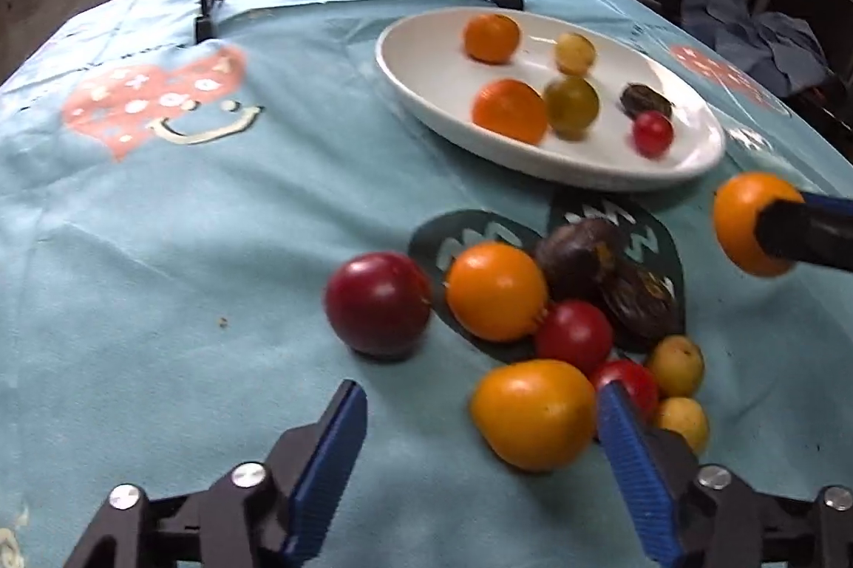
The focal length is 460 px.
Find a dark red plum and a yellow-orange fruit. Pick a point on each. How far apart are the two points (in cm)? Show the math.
Dark red plum: at (378, 304), depth ≈ 14.9 cm
Yellow-orange fruit: at (533, 415), depth ≈ 13.1 cm
Difference in the image plane ≈ 5.9 cm
Depth difference = 14.9 − 13.1 = 1.8 cm
Straight-line distance = √(difference in the image plane² + depth difference²) = √(5.9² + 1.8²) = 6.2 cm
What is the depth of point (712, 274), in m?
0.234
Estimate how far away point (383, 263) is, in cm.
15.6
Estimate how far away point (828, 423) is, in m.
0.174
